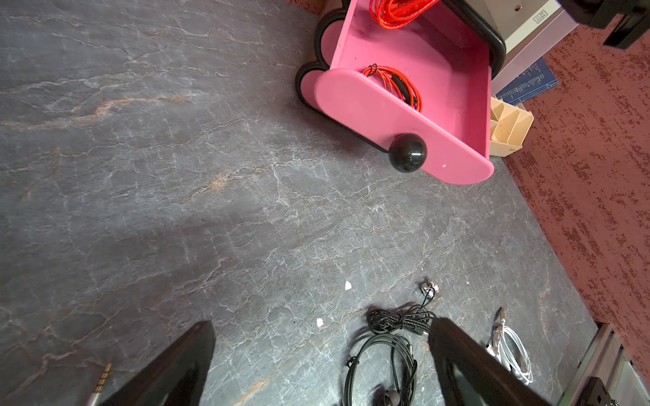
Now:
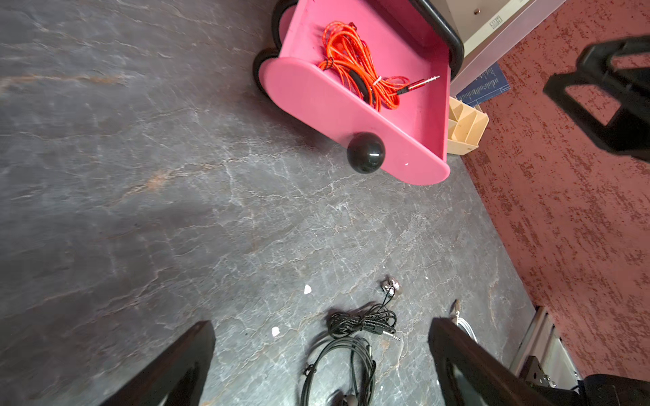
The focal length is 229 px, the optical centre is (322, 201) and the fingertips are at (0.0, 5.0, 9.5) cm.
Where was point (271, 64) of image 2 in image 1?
[322, 76]
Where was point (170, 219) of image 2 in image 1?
[229, 216]
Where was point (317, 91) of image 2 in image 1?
[362, 97]
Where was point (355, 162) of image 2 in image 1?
[397, 161]
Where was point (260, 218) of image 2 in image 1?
[303, 216]
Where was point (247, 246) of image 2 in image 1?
[293, 242]
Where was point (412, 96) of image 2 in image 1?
[451, 98]
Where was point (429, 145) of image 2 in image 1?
[471, 144]
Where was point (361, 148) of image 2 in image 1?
[402, 148]
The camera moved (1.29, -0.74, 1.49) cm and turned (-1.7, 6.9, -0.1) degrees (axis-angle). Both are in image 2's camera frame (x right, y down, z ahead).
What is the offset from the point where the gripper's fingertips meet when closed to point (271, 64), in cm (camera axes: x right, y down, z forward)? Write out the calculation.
Match in image 1: (322, 76)
Lens distortion: small
Corrected for the turn = (322, 76) rotated by (1.7, -6.9, 0.1) degrees = (294, 66)
Shift in x = 294 − 271 = 23 px
Pixels from centre = 294 − 322 = -28 px
Depth = (focal length × move right − pixels from centre × move ahead) ÷ shift = (229 × 1.29 − (-28) × 1.49) ÷ 23 = (295.41 − (-41.72)) ÷ 23 = 337.13 ÷ 23 = 14.7 cm
Right of the camera ≈ -3.3 cm
Down from the camera ≈ -8.2 cm
Offset = (right, down, depth) − fingertips = (-3.3, -8.2, 14.7) − (0.0, 5.0, 9.5) = (-3.3, -13.2, 5.2) cm
Is that point where the fingertips would close? no
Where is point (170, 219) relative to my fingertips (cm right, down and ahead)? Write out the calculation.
Match in image 1: (229, 216)
Lens distortion: small
Corrected for the turn = (229, 216) rotated by (1.7, -6.9, 0.1) degrees = (195, 210)
Shift in x = 195 − 170 = 25 px
Pixels from centre = 195 − 322 = -127 px
Depth = (focal length × move right − pixels from centre × move ahead) ÷ shift = (229 × 1.29 − (-127) × 1.49) ÷ 25 = (295.41 − (-189.23)) ÷ 25 = 484.64 ÷ 25 = 19.4 cm
Right of the camera = (x − centre x) × depth ÷ focal length = (170 − 322) × 19.4 ÷ 229 = -12.9 cm
Down from the camera = (y − centre y) × depth ÷ focal length = (219 − 201) × 19.4 ÷ 229 = 1.5 cm
Offset = (right, down, depth) − fingertips = (-12.9, 1.5, 19.4) − (0.0, 5.0, 9.5) = (-12.9, -3.5, 9.9) cm
Is that point where the fingertips would close? no
